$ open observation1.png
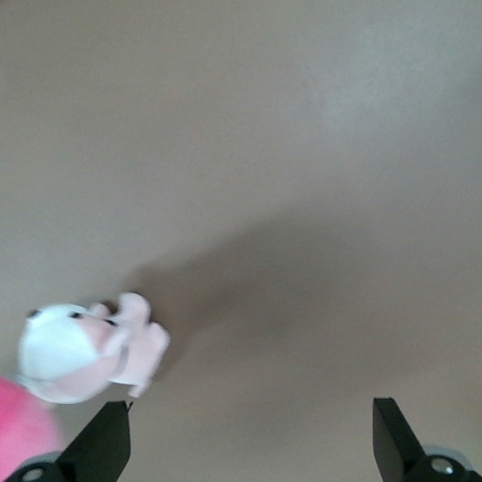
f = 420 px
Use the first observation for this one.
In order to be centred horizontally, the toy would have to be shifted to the right.
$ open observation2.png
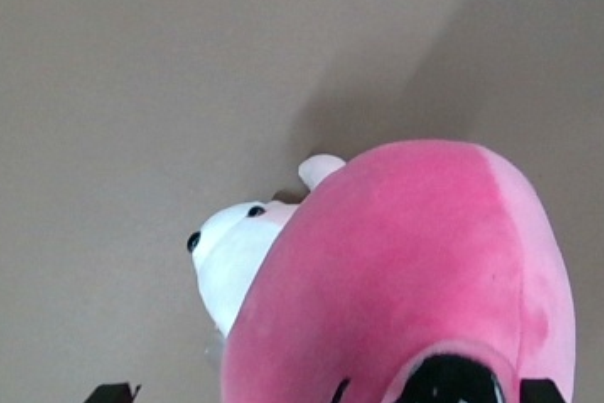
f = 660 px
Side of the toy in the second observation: right.
